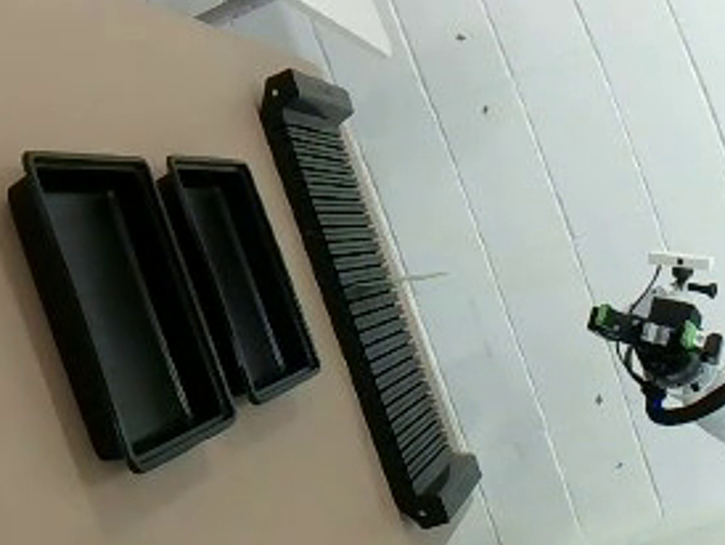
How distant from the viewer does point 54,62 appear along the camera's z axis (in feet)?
2.01

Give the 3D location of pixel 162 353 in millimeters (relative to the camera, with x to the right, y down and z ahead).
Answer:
(-130, 51, 615)

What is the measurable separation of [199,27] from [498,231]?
4.258 feet

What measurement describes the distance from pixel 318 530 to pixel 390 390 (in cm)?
23.3

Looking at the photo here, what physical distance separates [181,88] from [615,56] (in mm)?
1421

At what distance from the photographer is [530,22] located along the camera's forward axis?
6.674 feet

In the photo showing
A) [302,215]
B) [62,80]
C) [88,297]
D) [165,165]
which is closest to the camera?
[88,297]

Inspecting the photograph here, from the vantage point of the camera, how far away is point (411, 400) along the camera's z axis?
1002mm

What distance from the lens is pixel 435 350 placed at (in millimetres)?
2140

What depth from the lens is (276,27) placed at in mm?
2135

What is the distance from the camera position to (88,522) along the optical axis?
1.591 feet

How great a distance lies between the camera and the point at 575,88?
79.37 inches

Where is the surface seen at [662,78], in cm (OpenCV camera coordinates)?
(63.8, -42.6, 196.2)

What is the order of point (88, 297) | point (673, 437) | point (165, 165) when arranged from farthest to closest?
point (673, 437) → point (165, 165) → point (88, 297)

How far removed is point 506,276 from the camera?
2.08 m

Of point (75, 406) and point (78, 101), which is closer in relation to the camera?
point (75, 406)

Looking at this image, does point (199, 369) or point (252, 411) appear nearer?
point (199, 369)

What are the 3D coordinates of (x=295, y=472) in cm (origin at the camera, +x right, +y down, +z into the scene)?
(-5.3, 15.6, 74.0)

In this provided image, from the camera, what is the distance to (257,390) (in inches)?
27.08

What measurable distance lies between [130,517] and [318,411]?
315 mm

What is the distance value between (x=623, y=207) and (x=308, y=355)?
138.2cm

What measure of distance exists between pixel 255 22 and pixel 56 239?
5.594 ft

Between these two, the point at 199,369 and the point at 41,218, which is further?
the point at 199,369
